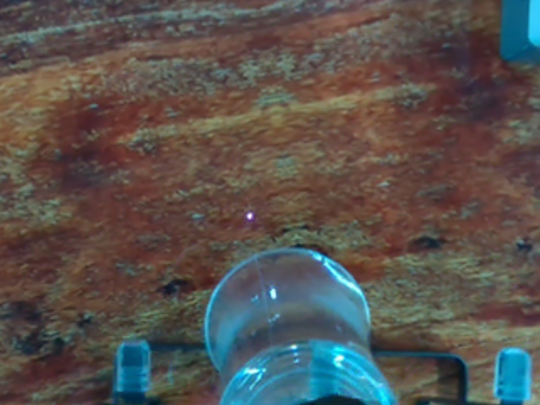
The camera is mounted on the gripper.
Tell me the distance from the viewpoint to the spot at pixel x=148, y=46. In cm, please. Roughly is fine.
The camera's distance to the spot at pixel x=148, y=46 comes out to 44 centimetres.

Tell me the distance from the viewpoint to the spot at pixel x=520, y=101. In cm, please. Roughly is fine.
The camera's distance to the spot at pixel x=520, y=101 comes out to 46 centimetres.

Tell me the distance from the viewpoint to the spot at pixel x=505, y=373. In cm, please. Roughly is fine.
The camera's distance to the spot at pixel x=505, y=373 comes out to 31 centimetres.

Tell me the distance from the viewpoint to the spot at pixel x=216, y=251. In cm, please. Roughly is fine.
The camera's distance to the spot at pixel x=216, y=251 comes out to 44 centimetres.

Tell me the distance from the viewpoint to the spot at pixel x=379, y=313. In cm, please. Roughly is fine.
The camera's distance to the spot at pixel x=379, y=313 comes out to 45 centimetres.

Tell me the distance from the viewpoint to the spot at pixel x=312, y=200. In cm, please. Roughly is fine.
The camera's distance to the spot at pixel x=312, y=200 comes out to 45 centimetres.

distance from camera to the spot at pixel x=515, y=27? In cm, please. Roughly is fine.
The spot at pixel x=515, y=27 lies at roughly 43 centimetres from the camera.

